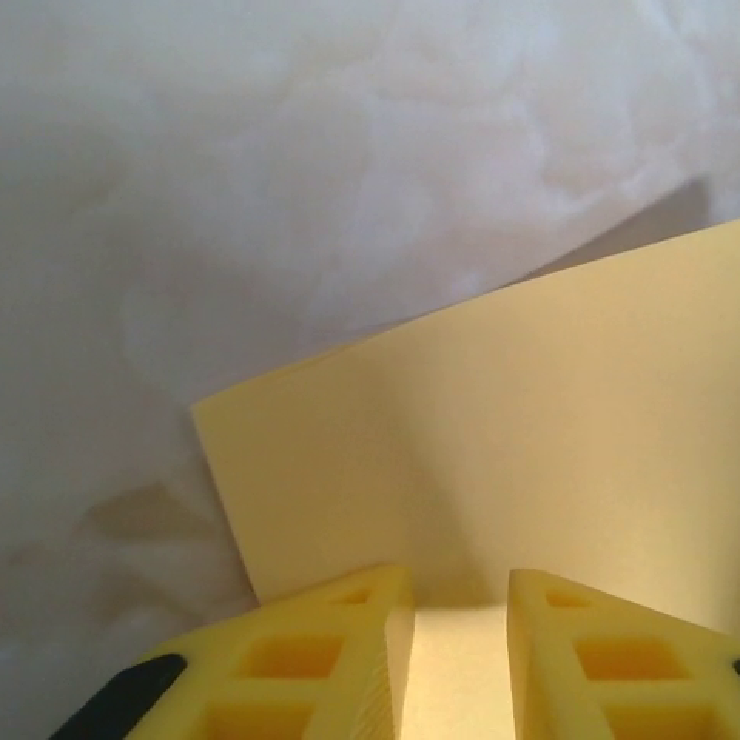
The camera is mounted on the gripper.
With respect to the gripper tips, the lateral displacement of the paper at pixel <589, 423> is 2 centimetres right.
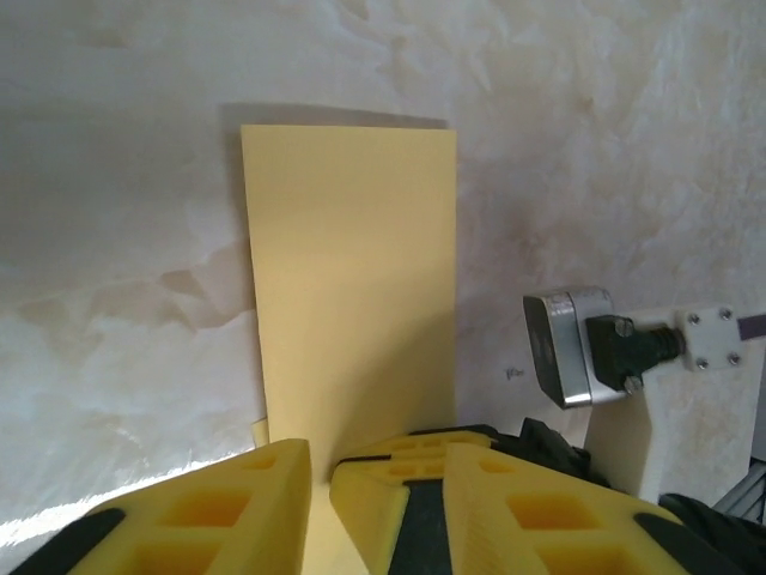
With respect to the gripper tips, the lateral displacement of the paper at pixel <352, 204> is 1 centimetre left.
